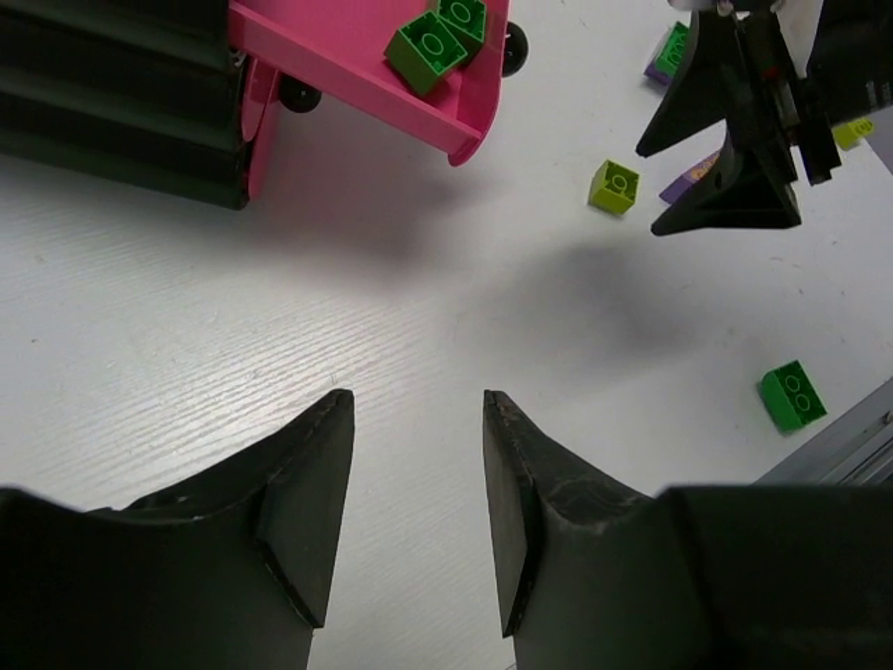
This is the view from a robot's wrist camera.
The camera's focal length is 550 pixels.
Question: In the real world, how wide is the dark green lego at pixel (791, 395)? No need to be exact.
Answer: The dark green lego at pixel (791, 395) is roughly 4 centimetres across.

Question: depth of the dark green lego at pixel (791, 395)
No need to be exact.
Answer: The photo places the dark green lego at pixel (791, 395) at a depth of 43 centimetres.

Question: Before the grasp: does the yellow-green lego at pixel (614, 186) fit within a 9 centimetres grip aperture?
Answer: Yes

Question: How far into the scene is the open drawer, counting from the camera? No need to be exact.
Answer: The open drawer appears at a camera distance of 26 centimetres.

